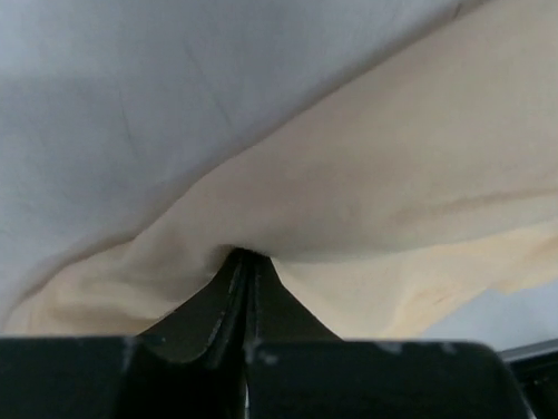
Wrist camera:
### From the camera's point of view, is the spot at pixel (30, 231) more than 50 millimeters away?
Yes

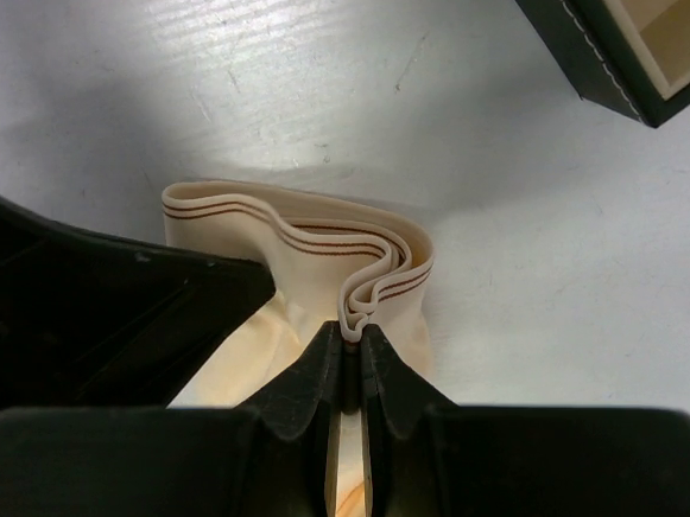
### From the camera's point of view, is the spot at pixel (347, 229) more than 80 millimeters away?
Yes

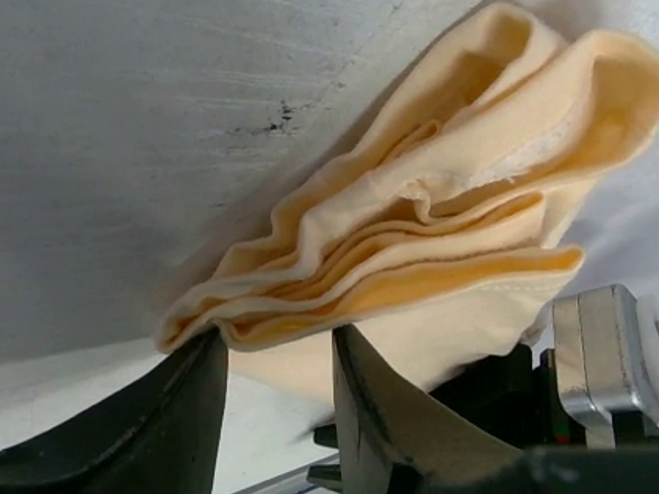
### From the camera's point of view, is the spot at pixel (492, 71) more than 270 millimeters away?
No

